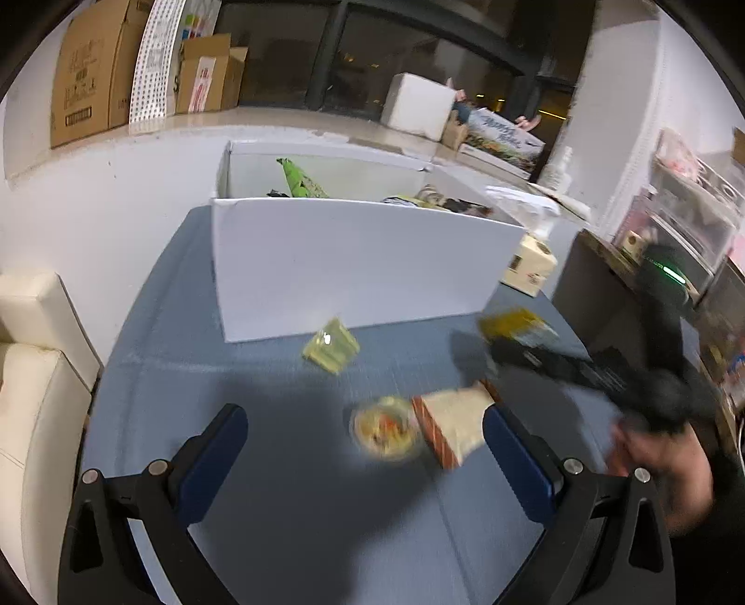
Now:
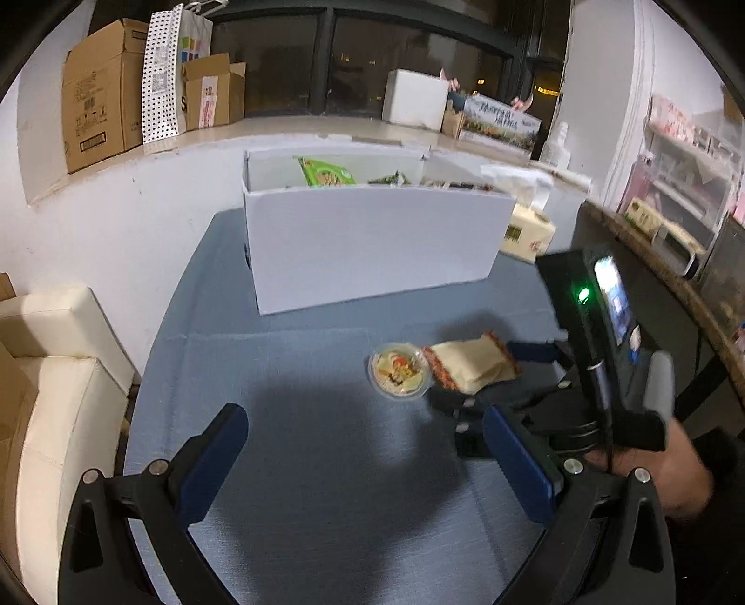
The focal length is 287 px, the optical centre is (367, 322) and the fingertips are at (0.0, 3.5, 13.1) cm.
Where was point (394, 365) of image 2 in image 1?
[380, 424]
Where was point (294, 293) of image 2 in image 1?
[266, 319]
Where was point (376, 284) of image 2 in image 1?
[362, 314]
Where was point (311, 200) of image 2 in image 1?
[289, 211]
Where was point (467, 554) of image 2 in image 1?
out of view
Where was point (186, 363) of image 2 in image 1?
[139, 393]
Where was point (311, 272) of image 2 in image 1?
[287, 296]
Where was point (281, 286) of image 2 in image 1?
[250, 311]
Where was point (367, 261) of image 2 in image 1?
[353, 288]
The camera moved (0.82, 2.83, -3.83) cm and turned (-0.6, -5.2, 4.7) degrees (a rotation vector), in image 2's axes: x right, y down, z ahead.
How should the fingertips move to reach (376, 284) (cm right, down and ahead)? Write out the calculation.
In image 1: (362, 314)
Lens distortion: small
With the camera's turn undone = (362, 314) rotated by (0.6, 5.2, -4.7) degrees = (387, 310)
Disparity in y = 310 - 284 = 26 px
Pixels from centre = 310 - 322 = -12 px
Depth = (focal length * move down - pixels from centre * move ahead) / disparity = (287 * 2.83 - (-12) * (-3.83)) / 26 = (812.21 - 45.96) / 26 = 766.25 / 26 = 29.5 cm
Right of the camera = (x - centre x) * depth / focal length = (376 - 367) * 29.5 / 287 = 0.9 cm
Down from the camera = (y - centre y) * depth / focal length = (284 - 322) * 29.5 / 287 = -3.9 cm
Offset = (right, down, depth) - fingertips = (0.9, -3.9, 29.5) - (0.0, 3.5, 13.1) = (0.9, -7.4, 16.4) cm
Between the fingers? no
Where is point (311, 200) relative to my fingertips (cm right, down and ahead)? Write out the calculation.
In image 1: (289, 211)
Lens distortion: too large to triangulate
Depth by eye: about 19.7 cm
Right of the camera: about -4.2 cm
Down from the camera: about -9.1 cm
Offset = (right, down, depth) - fingertips = (-4.2, -9.1, 19.7) - (0.0, 3.5, 13.1) = (-4.2, -12.6, 6.6) cm
Between the fingers? no
